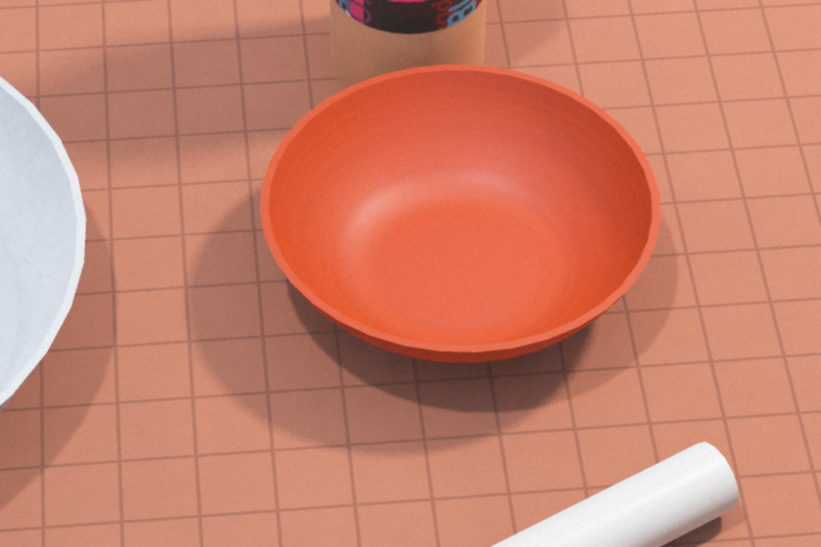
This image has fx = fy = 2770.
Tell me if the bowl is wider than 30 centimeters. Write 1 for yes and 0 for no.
0
